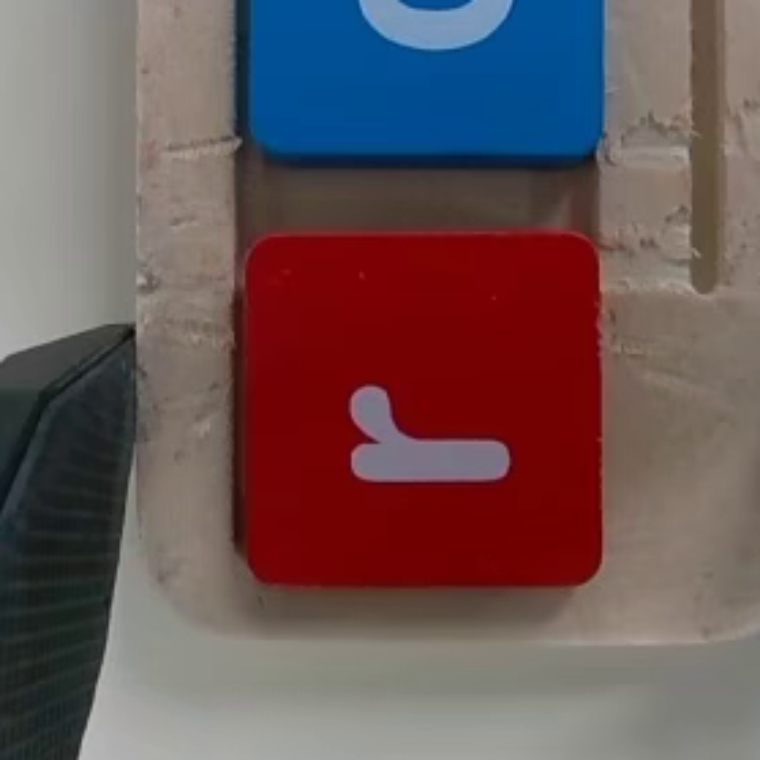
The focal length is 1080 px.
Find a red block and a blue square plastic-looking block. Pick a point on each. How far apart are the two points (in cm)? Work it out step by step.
Red block: pixel (420, 366), depth ≈ 9.4 cm
Blue square plastic-looking block: pixel (426, 17), depth ≈ 9.6 cm
Difference in the image plane ≈ 3.1 cm
Depth difference = 9.6 − 9.4 = 0.2 cm
Distance = √(difference in the image plane² + depth difference²) = √(3.1² + 0.2²) = 3.1 cm
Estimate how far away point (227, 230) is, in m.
0.10
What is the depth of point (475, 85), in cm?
9.6
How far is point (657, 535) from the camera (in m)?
0.10
